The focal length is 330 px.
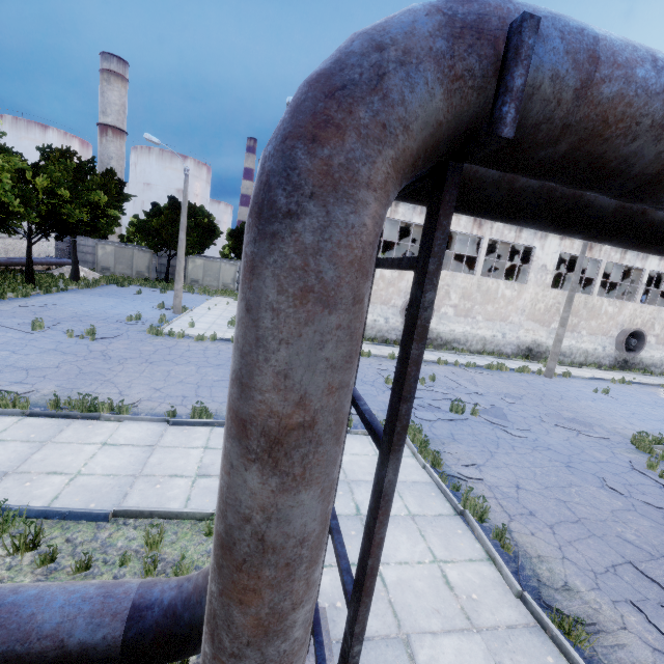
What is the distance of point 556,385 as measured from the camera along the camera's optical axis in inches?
718

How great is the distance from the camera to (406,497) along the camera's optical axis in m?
6.70

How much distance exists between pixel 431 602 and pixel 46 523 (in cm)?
560

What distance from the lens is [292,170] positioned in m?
1.19

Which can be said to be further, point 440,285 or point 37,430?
point 440,285

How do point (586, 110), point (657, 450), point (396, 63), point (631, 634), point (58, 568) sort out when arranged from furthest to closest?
1. point (657, 450)
2. point (631, 634)
3. point (58, 568)
4. point (586, 110)
5. point (396, 63)

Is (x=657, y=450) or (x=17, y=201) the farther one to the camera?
(x=17, y=201)

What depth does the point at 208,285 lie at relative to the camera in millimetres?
37750

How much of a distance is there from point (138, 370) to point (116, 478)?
5872 millimetres

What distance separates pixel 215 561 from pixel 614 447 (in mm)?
13785

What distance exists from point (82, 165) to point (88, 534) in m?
30.6

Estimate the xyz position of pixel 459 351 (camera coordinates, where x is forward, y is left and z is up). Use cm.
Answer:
(2350, -900, -136)

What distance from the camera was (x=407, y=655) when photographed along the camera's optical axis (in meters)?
3.86

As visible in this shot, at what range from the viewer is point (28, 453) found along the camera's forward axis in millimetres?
6238

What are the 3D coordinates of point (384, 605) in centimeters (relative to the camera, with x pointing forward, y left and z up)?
(441, -70, -363)

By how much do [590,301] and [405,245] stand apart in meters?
18.1

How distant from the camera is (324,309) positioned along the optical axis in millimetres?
1274

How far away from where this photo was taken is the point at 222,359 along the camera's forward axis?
13641mm

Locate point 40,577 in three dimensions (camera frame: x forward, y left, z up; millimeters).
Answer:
(4082, 3578, -3017)

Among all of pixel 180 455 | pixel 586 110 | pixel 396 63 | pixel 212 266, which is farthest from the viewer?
pixel 212 266

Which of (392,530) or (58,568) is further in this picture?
(392,530)

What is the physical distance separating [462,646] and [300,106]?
18.6 ft

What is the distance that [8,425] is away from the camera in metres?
7.00
